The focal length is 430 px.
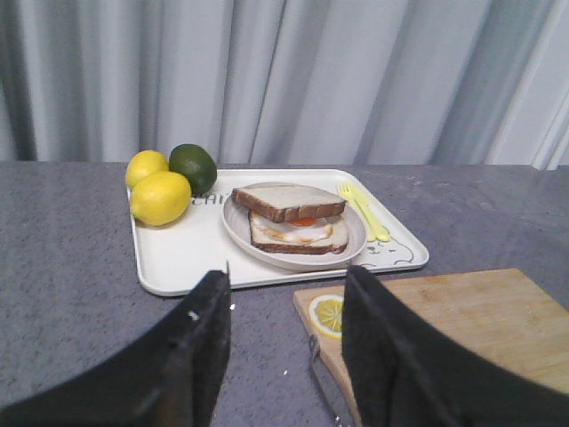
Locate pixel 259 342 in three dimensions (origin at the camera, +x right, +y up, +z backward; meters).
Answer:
(-0.025, -0.145, -0.427)

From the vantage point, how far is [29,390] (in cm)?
34.7

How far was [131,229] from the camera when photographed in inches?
21.54

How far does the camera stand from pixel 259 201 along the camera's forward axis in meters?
0.551

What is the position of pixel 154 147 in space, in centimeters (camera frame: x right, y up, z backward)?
(-21.7, 7.7, -72.5)

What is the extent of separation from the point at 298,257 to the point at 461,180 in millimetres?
477

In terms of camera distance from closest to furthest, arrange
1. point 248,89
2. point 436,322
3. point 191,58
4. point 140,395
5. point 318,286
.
point 140,395
point 436,322
point 318,286
point 191,58
point 248,89

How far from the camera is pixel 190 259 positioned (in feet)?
1.687

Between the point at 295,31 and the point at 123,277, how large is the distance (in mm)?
440

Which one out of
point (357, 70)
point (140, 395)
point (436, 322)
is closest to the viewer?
point (140, 395)

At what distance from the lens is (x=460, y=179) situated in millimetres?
871

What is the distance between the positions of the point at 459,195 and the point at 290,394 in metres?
0.554

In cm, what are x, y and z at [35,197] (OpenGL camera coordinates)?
(-32.4, -0.4, -57.0)

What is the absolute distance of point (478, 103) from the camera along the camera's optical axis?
0.907m

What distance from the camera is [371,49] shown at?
75.8 cm

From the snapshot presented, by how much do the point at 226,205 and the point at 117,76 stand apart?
0.243 meters

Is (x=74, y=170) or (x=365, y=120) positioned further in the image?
(x=365, y=120)

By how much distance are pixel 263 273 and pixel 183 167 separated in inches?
7.60

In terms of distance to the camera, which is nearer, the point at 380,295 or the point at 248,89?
the point at 380,295

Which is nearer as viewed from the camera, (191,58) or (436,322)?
(436,322)

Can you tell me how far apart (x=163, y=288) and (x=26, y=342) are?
0.125 meters

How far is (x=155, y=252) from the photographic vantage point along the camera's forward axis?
1.686 feet

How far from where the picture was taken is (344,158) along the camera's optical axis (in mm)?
864
